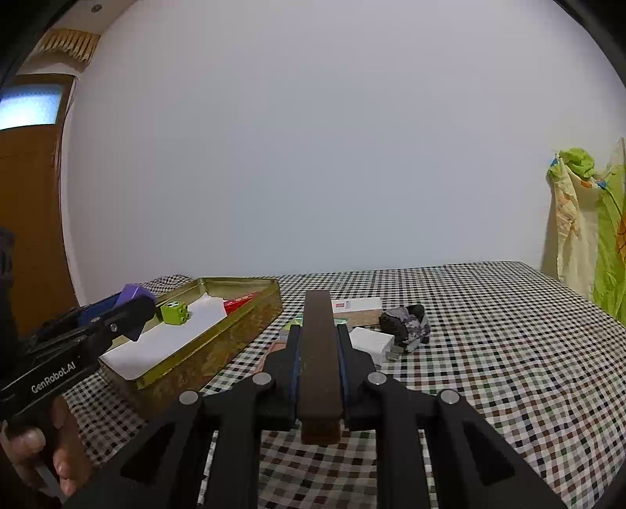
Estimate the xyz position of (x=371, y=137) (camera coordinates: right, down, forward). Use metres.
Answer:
(0.115, -0.261, 0.422)

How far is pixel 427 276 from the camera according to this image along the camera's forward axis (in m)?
0.448

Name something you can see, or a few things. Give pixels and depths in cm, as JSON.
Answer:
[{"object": "white box", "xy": [370, 345], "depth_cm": 22.1}, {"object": "flat white card", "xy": [358, 304], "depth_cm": 30.4}, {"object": "long brown bar", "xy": [319, 352], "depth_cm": 9.7}, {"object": "tray", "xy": [243, 317], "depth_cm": 27.1}]

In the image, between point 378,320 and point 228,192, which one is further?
point 228,192

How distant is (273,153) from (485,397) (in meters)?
0.546

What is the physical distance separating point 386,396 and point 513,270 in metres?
0.530

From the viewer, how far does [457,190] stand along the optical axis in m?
0.423

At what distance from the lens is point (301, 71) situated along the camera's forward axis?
39.9 cm

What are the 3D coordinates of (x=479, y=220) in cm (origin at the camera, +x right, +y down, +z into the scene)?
(36.6, -10.5, 43.7)

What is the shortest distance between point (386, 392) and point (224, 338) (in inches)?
8.25

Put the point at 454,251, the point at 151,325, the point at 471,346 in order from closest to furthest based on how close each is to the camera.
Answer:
the point at 471,346
the point at 151,325
the point at 454,251

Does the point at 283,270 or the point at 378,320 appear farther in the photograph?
the point at 283,270

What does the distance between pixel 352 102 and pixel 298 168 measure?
18.6 cm

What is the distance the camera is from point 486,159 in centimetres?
39.4

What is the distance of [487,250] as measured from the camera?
1.488 ft

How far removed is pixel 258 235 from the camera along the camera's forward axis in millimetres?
552

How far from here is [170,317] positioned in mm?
344

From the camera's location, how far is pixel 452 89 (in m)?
0.349
